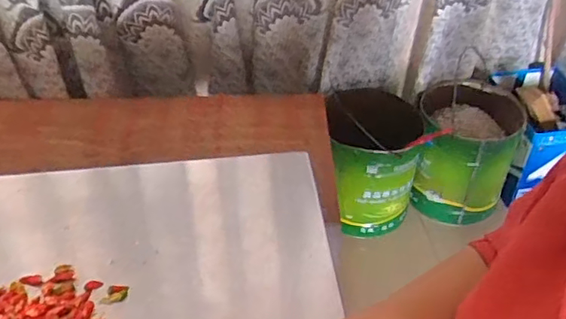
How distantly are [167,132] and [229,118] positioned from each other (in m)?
0.135

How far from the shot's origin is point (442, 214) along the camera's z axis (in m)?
1.420

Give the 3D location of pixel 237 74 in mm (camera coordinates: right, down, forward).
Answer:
(-113, -210, 1353)

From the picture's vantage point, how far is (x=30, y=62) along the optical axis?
3.854 feet

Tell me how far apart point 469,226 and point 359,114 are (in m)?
0.439

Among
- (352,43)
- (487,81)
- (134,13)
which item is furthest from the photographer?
(487,81)

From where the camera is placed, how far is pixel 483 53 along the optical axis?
142.3 centimetres

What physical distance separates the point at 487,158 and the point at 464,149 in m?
0.061

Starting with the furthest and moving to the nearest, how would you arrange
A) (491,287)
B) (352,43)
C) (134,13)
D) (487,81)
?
(487,81) → (352,43) → (134,13) → (491,287)

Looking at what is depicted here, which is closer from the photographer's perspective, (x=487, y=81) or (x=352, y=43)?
(x=352, y=43)

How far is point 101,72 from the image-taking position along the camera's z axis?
3.952ft

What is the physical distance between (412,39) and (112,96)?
75.4cm

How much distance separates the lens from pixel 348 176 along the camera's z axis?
1303 millimetres

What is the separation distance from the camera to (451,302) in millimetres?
403

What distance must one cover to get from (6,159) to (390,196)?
0.860m

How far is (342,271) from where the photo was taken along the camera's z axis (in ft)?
4.689

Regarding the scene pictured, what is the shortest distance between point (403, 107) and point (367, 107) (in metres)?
0.115

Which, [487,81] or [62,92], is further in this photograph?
[487,81]

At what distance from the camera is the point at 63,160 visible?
3.612 feet

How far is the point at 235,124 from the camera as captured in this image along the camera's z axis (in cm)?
116.4

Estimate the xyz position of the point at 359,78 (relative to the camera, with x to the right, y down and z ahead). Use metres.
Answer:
(0.194, -0.206, 1.387)

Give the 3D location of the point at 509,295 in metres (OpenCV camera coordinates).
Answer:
(0.119, 0.071, 0.285)

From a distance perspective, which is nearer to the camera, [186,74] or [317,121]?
[317,121]
